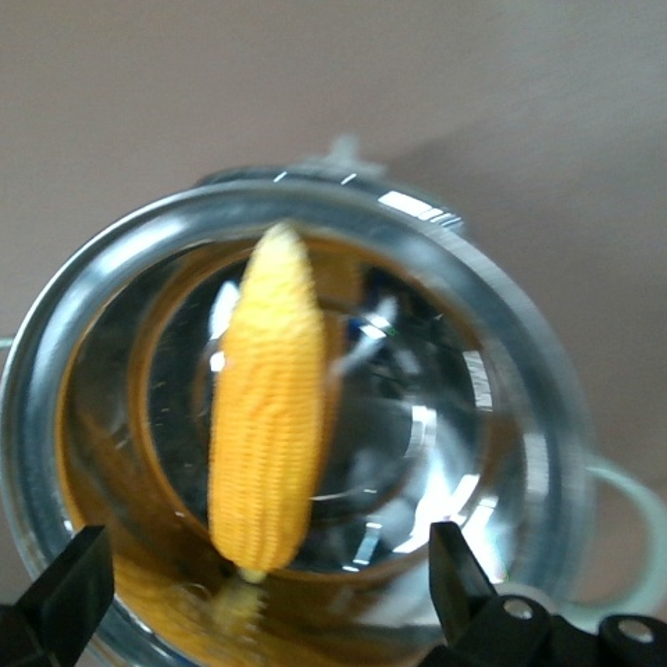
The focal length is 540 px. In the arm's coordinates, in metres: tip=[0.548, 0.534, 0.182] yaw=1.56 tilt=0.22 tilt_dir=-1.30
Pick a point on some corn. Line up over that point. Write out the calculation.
Corn: at (264, 417)
Where the gripper would land: (314, 448)
Gap right in the picture ≈ -0.019 m
Gap up in the picture ≈ 0.017 m
Picture right, in the arm's axes = (cos(yaw), sin(yaw)) = (cos(1.56), sin(1.56)) = (0.011, 1.000)
Picture up, in the arm's axes = (-sin(yaw), cos(yaw)) = (-1.000, 0.011)
Move = gap right × picture right + gap up × picture up = -0.019 × (0.011, 1.000) + 0.017 × (-1.000, 0.011) = (-0.017, -0.019) m
Goal = tip + move = (0.548, 0.534) + (-0.017, -0.019) = (0.531, 0.515) m
Distance to move = √((-0.017)² + (-0.019)²) = 0.025 m
Lined up before the move (within 0.02 m)? 0.025 ≥ 0.02, so no
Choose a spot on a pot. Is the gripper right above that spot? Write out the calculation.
Pot: at (530, 346)
Where the gripper would land: (314, 448)
Gap right in the picture ≈ 0.079 m
Gap up in the picture ≈ 0.050 m
Picture right, in the arm's axes = (cos(yaw), sin(yaw)) = (cos(1.56), sin(1.56)) = (0.011, 1.000)
Picture up, in the arm's axes = (-sin(yaw), cos(yaw)) = (-1.000, 0.011)
Move = gap right × picture right + gap up × picture up = 0.079 × (0.011, 1.000) + 0.050 × (-1.000, 0.011) = (-0.049, 0.080) m
Goal = tip + move = (0.548, 0.534) + (-0.049, 0.080) = (0.499, 0.614) m
Distance to move = √((-0.049)² + 0.080²) = 0.094 m
Lined up (within 0.02 m)? 0.094 ≥ 0.02, so no
